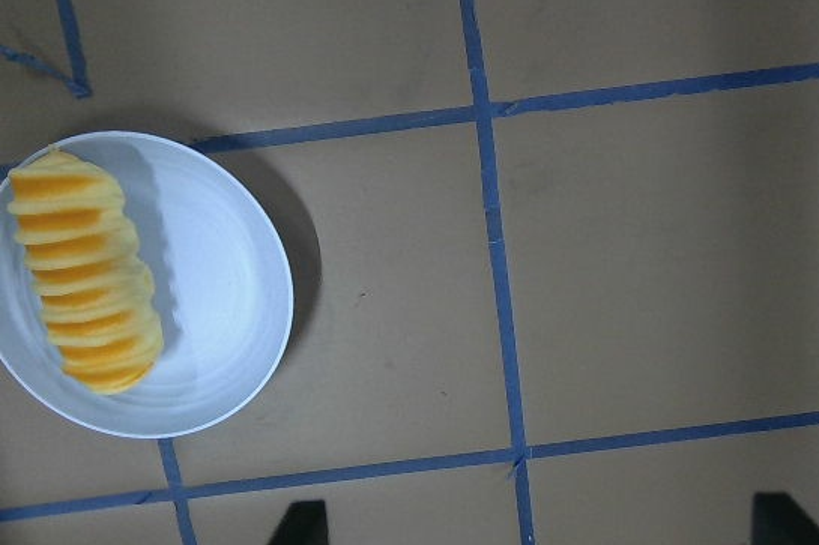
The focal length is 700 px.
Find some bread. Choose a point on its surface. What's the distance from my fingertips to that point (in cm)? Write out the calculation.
Where the fingertips would meet: pixel (535, 512), depth ≈ 16.0 cm
Bread: pixel (75, 231), depth ≈ 40.7 cm
Forward = object depth - fingertip depth = 40.7 - 16.0 = 24.7 cm
Right of the fingertips ≈ -25.0 cm
Down from the fingertips ≈ -7.5 cm
Total distance = √(forward² + right² + down²) = √(24.7² + (-25.0)² + (-7.5)²) = 35.9 cm
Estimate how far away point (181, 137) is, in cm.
44.4
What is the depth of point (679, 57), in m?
0.438
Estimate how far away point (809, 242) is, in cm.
46.7
